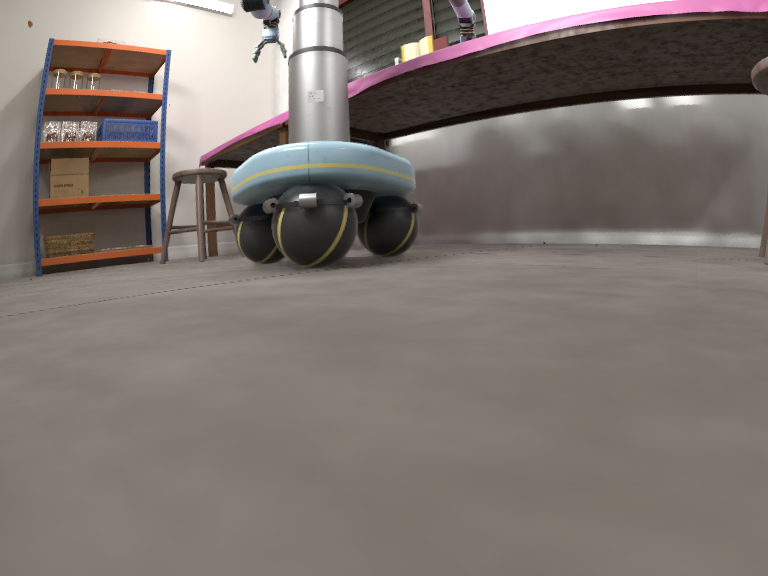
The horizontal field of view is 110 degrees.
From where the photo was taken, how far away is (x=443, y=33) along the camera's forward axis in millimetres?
2283

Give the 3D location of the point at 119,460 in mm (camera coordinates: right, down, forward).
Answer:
(-77, 50, 91)

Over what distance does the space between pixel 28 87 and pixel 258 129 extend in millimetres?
1849

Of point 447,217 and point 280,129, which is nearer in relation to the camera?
point 280,129

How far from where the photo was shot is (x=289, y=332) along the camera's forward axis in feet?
0.827

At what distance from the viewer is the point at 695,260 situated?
0.664m

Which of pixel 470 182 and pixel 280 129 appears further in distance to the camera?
pixel 470 182

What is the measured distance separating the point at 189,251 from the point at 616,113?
9.818ft

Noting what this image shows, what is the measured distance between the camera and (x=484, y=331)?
23.1 centimetres

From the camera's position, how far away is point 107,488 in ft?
0.251

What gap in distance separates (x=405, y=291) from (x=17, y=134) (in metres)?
2.999

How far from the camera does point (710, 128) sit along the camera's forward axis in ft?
4.267

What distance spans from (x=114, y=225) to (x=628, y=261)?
117.38 inches

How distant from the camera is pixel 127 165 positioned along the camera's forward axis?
2.419m

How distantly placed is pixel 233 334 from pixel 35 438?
0.524 feet

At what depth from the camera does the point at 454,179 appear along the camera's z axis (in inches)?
89.47

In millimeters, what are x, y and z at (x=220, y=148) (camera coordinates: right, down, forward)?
(-1070, -913, 2359)

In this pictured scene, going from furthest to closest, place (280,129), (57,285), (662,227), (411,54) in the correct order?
1. (411,54)
2. (280,129)
3. (662,227)
4. (57,285)

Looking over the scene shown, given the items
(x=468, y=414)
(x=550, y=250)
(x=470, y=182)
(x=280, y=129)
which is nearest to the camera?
(x=468, y=414)

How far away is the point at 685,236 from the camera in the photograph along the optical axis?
147.5cm

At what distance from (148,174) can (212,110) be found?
0.790 m

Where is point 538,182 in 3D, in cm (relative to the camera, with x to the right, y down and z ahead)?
(80.9, -55.3, 194.0)

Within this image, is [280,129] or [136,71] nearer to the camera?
[280,129]
